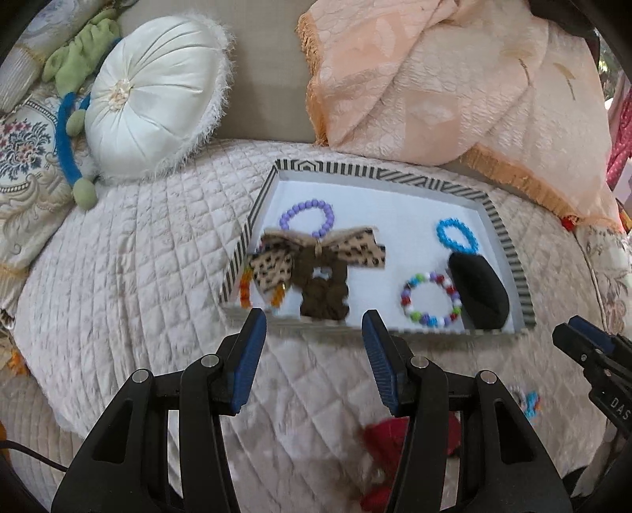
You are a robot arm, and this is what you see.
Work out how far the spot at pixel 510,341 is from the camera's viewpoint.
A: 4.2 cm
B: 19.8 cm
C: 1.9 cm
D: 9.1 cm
B
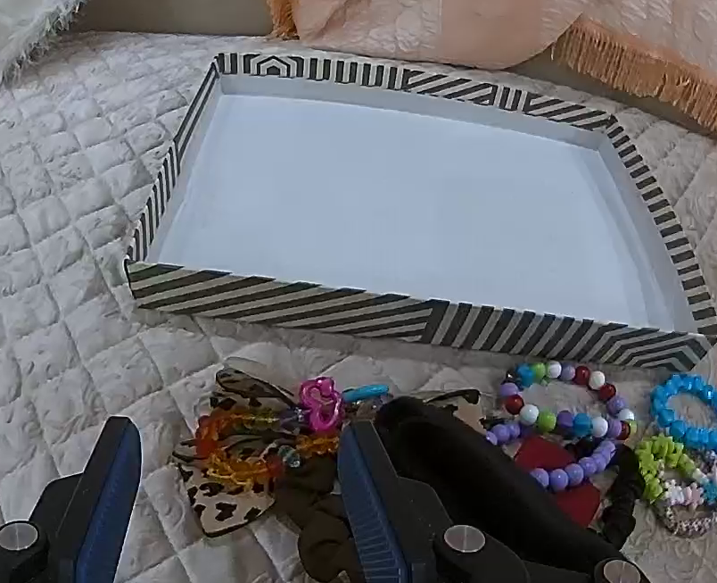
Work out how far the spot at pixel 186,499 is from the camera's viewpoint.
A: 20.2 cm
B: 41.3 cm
A
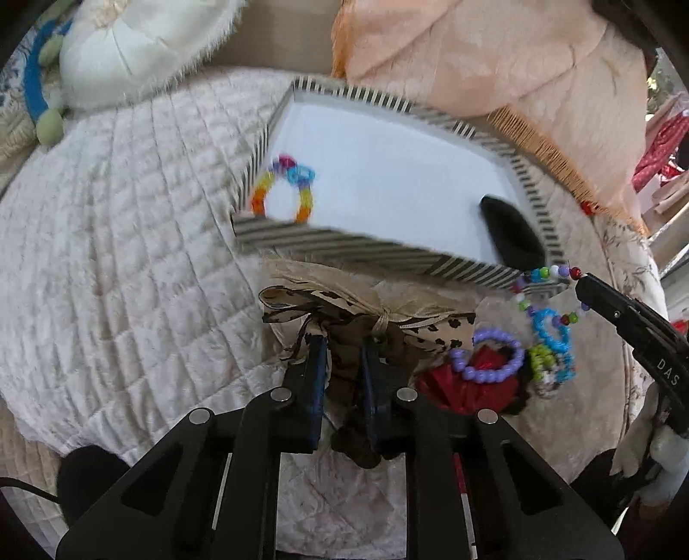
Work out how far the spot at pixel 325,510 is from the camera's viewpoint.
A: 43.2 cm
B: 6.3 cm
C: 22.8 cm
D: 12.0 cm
D
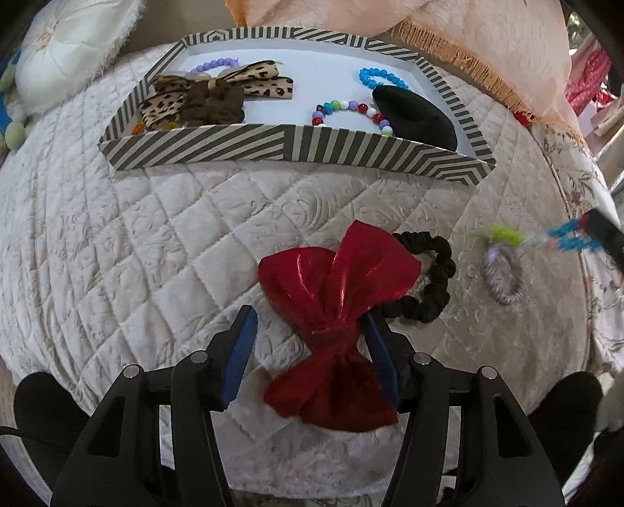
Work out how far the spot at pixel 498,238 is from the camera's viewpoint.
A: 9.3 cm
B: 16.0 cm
B
